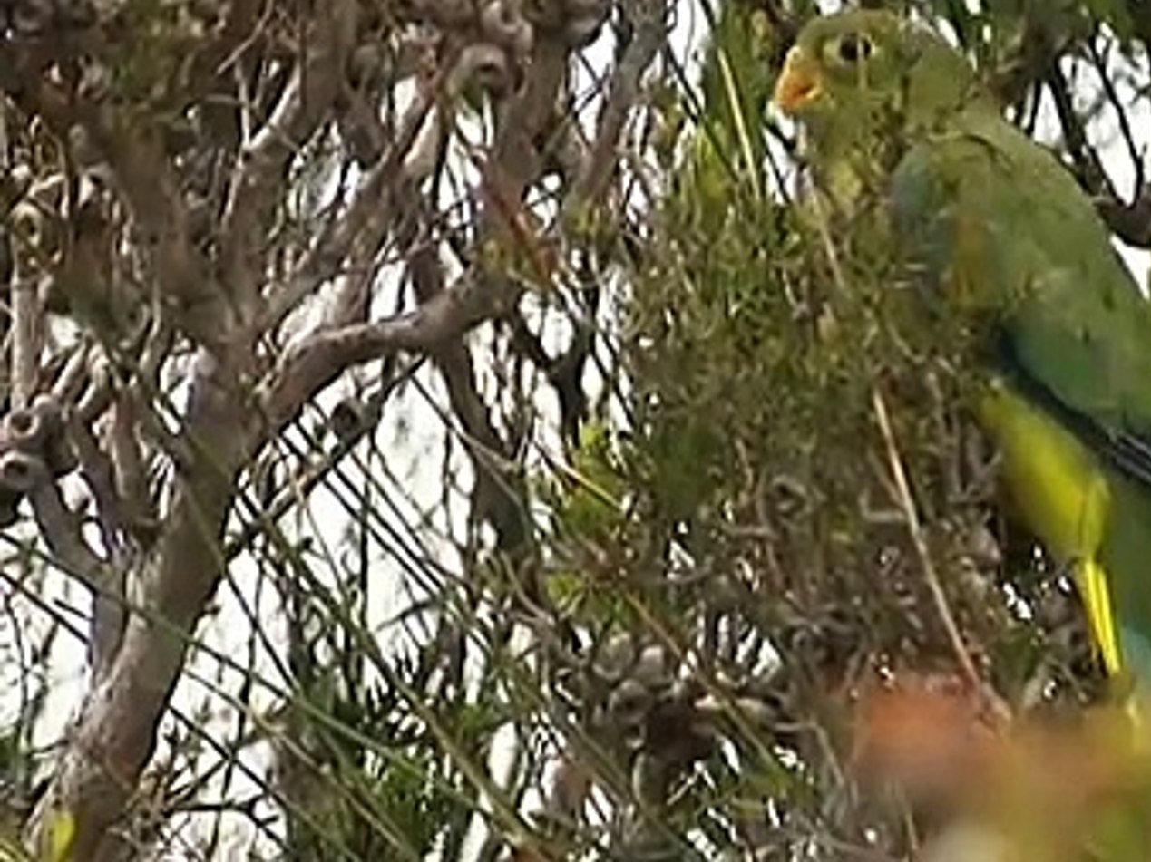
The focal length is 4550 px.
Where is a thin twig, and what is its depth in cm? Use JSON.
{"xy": [920, 542], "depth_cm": 87.4}
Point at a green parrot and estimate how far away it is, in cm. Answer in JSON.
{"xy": [1047, 340], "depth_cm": 115.8}
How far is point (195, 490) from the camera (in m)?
1.027
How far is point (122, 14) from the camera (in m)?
0.933
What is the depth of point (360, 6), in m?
0.992
